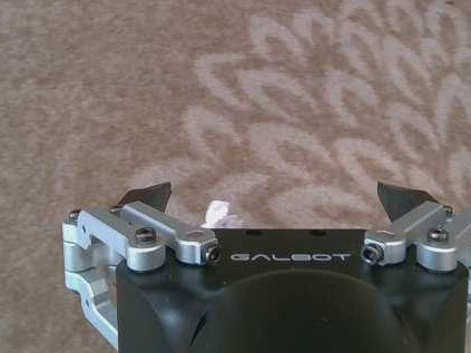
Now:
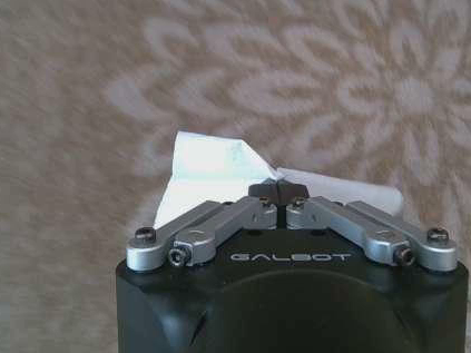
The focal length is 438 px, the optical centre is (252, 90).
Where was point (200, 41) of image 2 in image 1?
[244, 140]
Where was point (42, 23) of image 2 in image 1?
[76, 95]
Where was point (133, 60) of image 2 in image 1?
[166, 150]
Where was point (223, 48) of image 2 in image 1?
[267, 151]
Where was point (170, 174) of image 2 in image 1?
hidden
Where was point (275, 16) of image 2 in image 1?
[327, 124]
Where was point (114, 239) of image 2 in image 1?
out of view
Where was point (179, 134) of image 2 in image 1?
hidden
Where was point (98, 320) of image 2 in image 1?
out of view
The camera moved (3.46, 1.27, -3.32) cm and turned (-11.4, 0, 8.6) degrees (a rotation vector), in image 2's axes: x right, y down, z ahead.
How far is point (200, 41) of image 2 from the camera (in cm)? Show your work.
Match in image 1: (244, 140)
Lens distortion: small
With the camera's turn undone = (244, 140) rotated by (11.4, 0, -8.6) degrees = (245, 54)
Parallax in x = 245 - 200 = 45 px
Pixels from centre = 245 - 252 = -7 px
Depth = (focal length * move right - pixels from centre * move ahead) / parallax = (438 * 3.46 - (-7) * (-3.32)) / 45 = (1515.48 - 23.24) / 45 = 1492.24 / 45 = 33.2 cm
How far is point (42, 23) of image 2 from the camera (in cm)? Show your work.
Match in image 1: (76, 95)
Lens distortion: small
With the camera's turn undone = (76, 95) rotated by (11.4, 0, -8.6) degrees = (70, 34)
Parallax in x = 70 - 42 = 28 px
Pixels from centre = 70 - 252 = -182 px
Depth = (focal length * move right - pixels from centre * move ahead) / parallax = (438 * 3.46 - (-182) * (-3.32)) / 28 = (1515.48 - 604.24) / 28 = 911.24 / 28 = 32.5 cm
